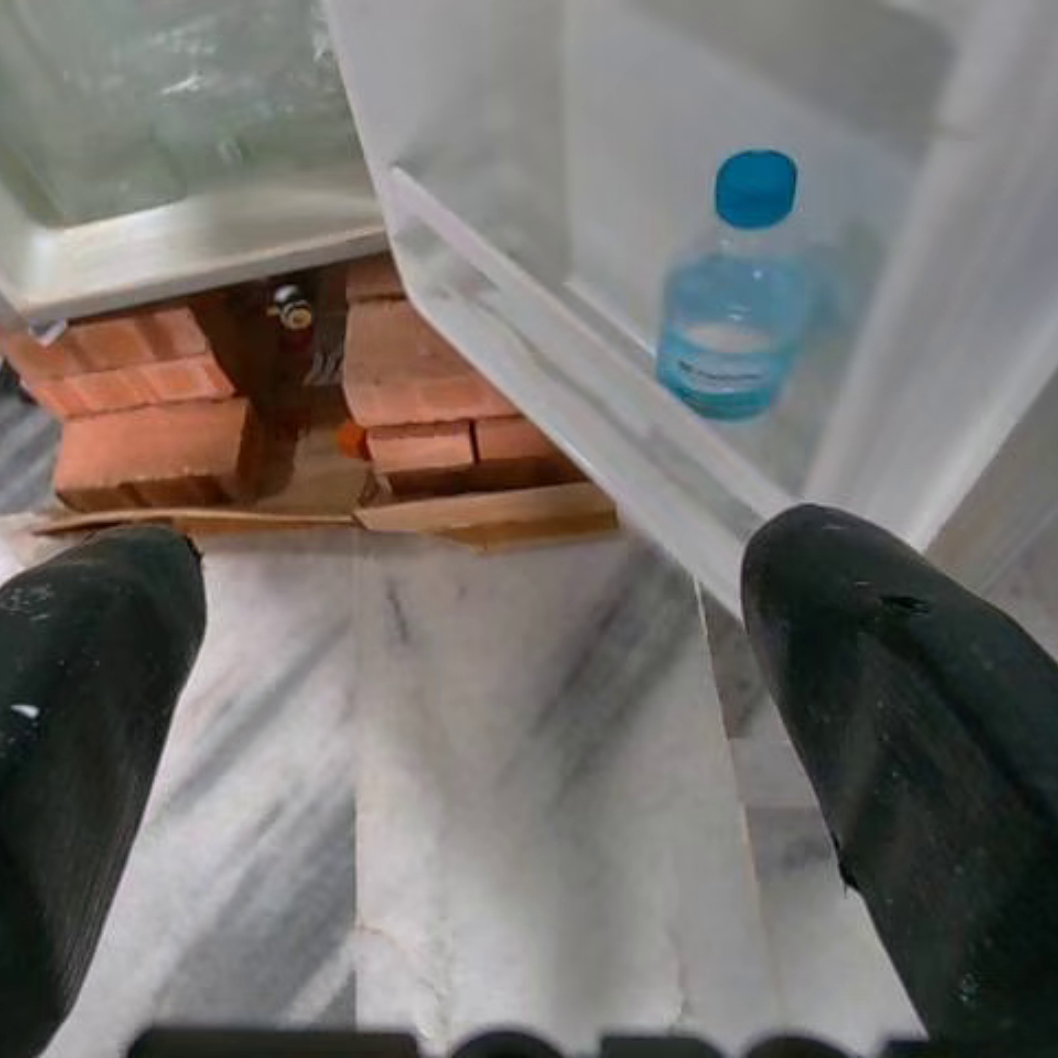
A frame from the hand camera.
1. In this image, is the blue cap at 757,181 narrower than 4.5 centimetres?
yes
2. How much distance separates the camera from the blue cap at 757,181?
Close to 331 millimetres.
